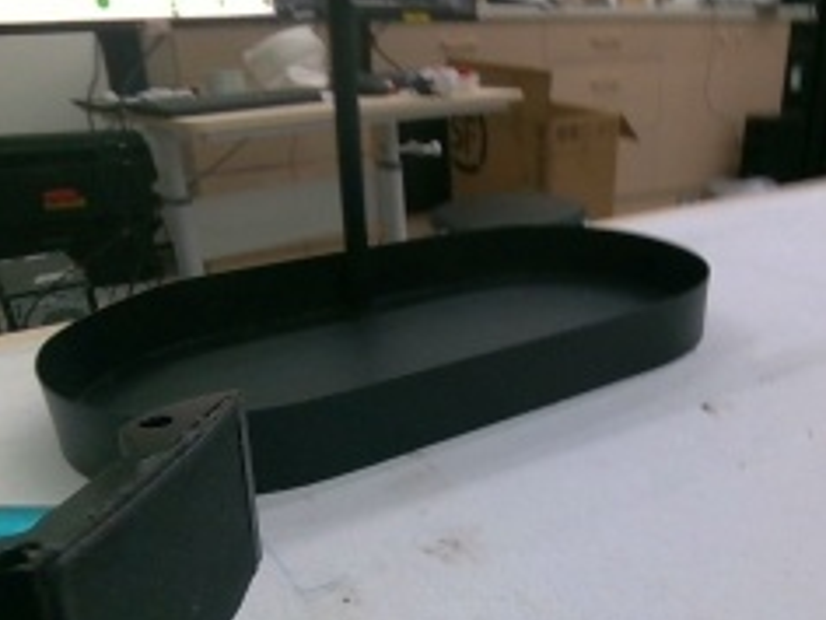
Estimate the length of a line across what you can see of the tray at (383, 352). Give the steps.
Physical size ≈ 25.5 cm
Edges: (55, 415), (700, 304)
Size in the image = sqrt((700 - 55)^2 + (415 - 304)^2) = 654 px
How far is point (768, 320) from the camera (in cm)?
38.7
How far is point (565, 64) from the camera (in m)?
2.859
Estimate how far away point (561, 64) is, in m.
2.854
